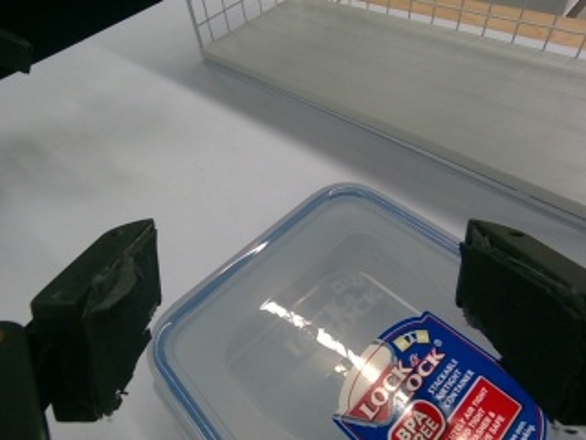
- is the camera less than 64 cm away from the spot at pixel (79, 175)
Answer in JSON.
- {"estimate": true}
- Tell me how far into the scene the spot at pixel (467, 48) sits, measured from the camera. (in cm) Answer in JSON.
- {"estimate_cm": 36.0}
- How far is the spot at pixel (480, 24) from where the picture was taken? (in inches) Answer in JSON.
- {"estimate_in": 15.4}
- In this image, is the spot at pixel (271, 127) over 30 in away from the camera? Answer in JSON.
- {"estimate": false}
